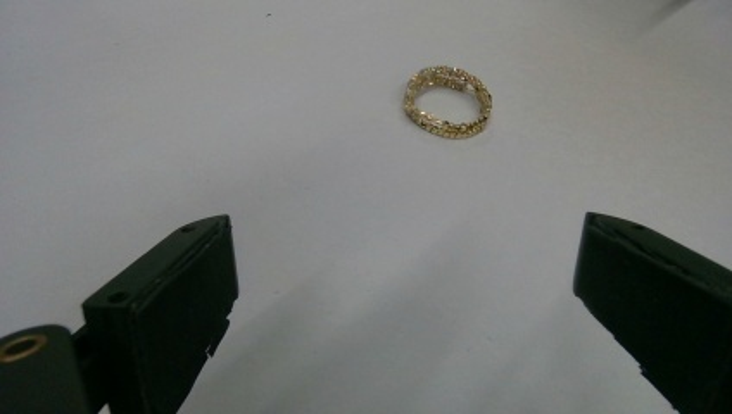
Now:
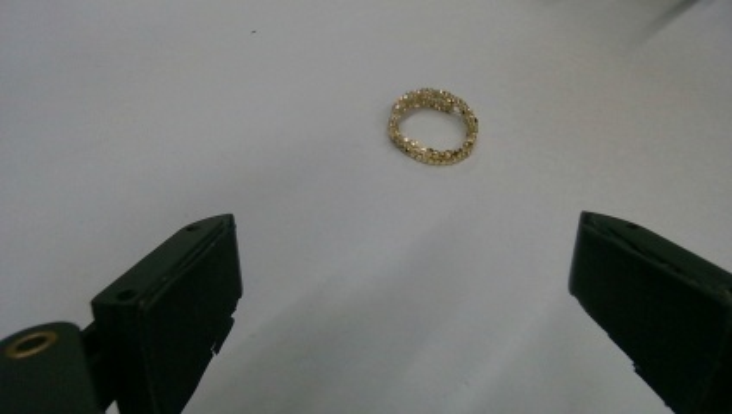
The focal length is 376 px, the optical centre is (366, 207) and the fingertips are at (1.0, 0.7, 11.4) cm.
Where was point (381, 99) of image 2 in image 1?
[396, 76]
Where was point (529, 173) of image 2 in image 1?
[543, 147]
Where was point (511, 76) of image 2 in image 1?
[523, 58]
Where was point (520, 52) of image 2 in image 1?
[530, 37]
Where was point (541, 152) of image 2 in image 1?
[554, 128]
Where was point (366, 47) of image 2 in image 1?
[380, 29]
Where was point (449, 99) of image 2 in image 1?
[463, 76]
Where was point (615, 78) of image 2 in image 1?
[623, 62]
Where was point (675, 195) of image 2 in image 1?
[688, 170]
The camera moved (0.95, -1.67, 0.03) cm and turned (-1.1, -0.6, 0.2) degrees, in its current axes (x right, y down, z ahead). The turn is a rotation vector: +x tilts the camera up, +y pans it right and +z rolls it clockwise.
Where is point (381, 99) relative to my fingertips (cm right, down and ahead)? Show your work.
In image 1: (396, 76)
Lens distortion: small
With the camera's turn undone = (396, 76) rotated by (1.1, 0.6, -0.2) degrees = (400, 68)
Parallax in y = 68 − 99 = -31 px
Pixels from centre = 68 − 207 = -139 px
Depth = (focal length × move down − pixels from centre × move ahead) ÷ parallax = (376 × (-1.67) − (-139) × 0.03) ÷ (-31) = (-627.92 − (-4.17)) ÷ (-31) = -623.75 ÷ (-31) = 20.1 cm
Right of the camera = (x − centre x) × depth ÷ focal length = (381 − 366) × 20.1 ÷ 376 = 0.8 cm
Down from the camera = (y − centre y) × depth ÷ focal length = (99 − 207) × 20.1 ÷ 376 = -5.8 cm
Offset = (right, down, depth) − fingertips = (0.8, -5.8, 20.1) − (1.0, 0.7, 11.4) = (-0.2, -6.5, 8.7) cm
Between the fingers? no
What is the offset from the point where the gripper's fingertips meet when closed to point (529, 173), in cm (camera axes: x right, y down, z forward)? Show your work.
In image 1: (543, 147)
Lens distortion: small
With the camera's turn undone = (543, 147) rotated by (1.1, 0.6, -0.2) degrees = (548, 139)
Parallax in y = 139 − 173 = -34 px
Pixels from centre = 139 − 207 = -68 px
Depth = (focal length × move down − pixels from centre × move ahead) ÷ parallax = (376 × (-1.67) − (-68) × 0.03) ÷ (-34) = (-627.92 − (-2.04)) ÷ (-34) = -625.88 ÷ (-34) = 18.4 cm
Right of the camera = (x − centre x) × depth ÷ focal length = (529 − 366) × 18.4 ÷ 376 = 8.0 cm
Down from the camera = (y − centre y) × depth ÷ focal length = (173 − 207) × 18.4 ÷ 376 = -1.7 cm
Offset = (right, down, depth) − fingertips = (8.0, -1.7, 18.4) − (1.0, 0.7, 11.4) = (7.0, -2.4, 7.0) cm
Between the fingers? no
